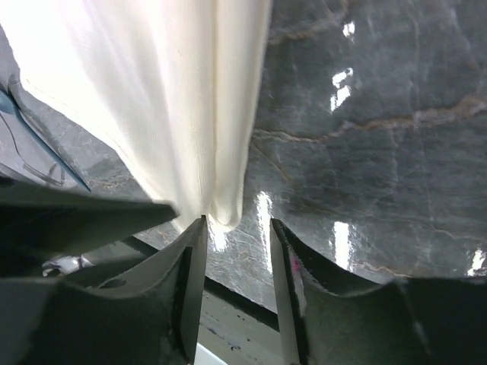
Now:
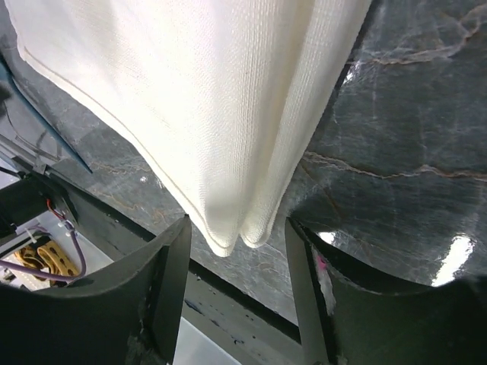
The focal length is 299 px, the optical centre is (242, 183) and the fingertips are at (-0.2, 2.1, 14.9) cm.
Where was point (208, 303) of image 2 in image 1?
[204, 310]
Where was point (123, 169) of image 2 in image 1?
[115, 181]
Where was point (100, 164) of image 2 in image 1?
[96, 180]
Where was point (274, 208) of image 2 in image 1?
[237, 189]
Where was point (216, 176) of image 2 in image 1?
[182, 167]
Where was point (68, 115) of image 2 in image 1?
[66, 137]
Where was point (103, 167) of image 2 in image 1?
[99, 183]
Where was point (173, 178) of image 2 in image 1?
[150, 178]
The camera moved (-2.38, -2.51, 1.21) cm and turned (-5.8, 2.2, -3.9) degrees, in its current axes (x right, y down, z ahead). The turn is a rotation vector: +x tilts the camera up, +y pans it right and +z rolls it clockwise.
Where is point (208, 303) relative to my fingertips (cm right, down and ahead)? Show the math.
Same point in image 1: (204, 310)
Lens distortion: small
Corrected for the turn = (204, 310) rotated by (5.8, -2.2, 3.9) degrees = (187, 273)
Parallax in y = 273 − 303 = -30 px
Pixels from centre = 273 − 183 = 90 px
Depth = (focal length × move down − pixels from centre × move ahead) / parallax = (299 × (-2.51) − 90 × 1.21) / (-30) = (-750.49 − 108.9) / (-30) = -859.39 / (-30) = 28.6 cm
Right of the camera = (x − centre x) × depth / focal length = (208 − 242) × 28.6 / 299 = -3.3 cm
Down from the camera = (y − centre y) × depth / focal length = (303 − 183) × 28.6 / 299 = 11.5 cm
Offset = (right, down, depth) − fingertips = (-3.3, 11.5, 28.6) − (-0.2, 2.1, 14.9) = (-3.1, 9.4, 13.7) cm
Is that point where the fingertips would close? no
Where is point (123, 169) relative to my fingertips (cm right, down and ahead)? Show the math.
Same point in image 1: (115, 181)
Lens distortion: small
Corrected for the turn = (115, 181) rotated by (5.8, -2.2, 3.9) degrees = (102, 141)
Parallax in y = 141 − 169 = -28 px
Pixels from centre = 141 − 183 = -42 px
Depth = (focal length × move down − pixels from centre × move ahead) / parallax = (299 × (-2.51) − (-42) × 1.21) / (-28) = (-750.49 − (-50.82)) / (-28) = -699.67 / (-28) = 25.0 cm
Right of the camera = (x − centre x) × depth / focal length = (123 − 242) × 25.0 / 299 = -9.9 cm
Down from the camera = (y − centre y) × depth / focal length = (169 − 183) × 25.0 / 299 = -1.2 cm
Offset = (right, down, depth) − fingertips = (-9.9, -1.2, 25.0) − (-0.2, 2.1, 14.9) = (-9.7, -3.3, 10.1) cm
Is that point where the fingertips would close? no
